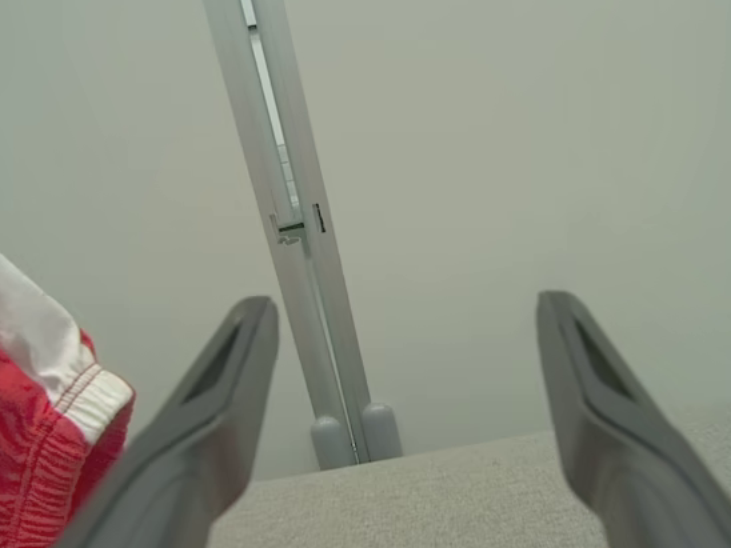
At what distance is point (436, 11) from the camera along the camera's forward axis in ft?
1.925

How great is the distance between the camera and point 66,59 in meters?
0.597

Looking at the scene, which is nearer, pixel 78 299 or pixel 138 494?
pixel 138 494

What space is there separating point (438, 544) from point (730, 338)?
1.490 feet

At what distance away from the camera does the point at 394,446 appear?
2.302ft

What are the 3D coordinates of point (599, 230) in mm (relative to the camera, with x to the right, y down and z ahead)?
(230, -42, 638)

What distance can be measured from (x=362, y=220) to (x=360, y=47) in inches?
6.35

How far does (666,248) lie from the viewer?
64.2cm

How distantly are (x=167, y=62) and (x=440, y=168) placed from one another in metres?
0.270

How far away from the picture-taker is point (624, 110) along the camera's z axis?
60.7 centimetres

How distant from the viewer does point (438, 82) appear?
603 millimetres

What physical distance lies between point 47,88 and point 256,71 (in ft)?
0.634

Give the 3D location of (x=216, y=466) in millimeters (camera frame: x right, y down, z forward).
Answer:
(-19, 25, 84)

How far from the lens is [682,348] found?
26.42 inches

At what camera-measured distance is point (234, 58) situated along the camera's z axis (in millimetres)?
596

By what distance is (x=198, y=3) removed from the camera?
1.912 ft

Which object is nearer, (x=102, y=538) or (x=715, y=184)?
(x=102, y=538)

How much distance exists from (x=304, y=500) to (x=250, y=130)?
1.117 ft

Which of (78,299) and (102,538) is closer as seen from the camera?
(102,538)

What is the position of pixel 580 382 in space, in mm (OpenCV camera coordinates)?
(29, 15, 89)
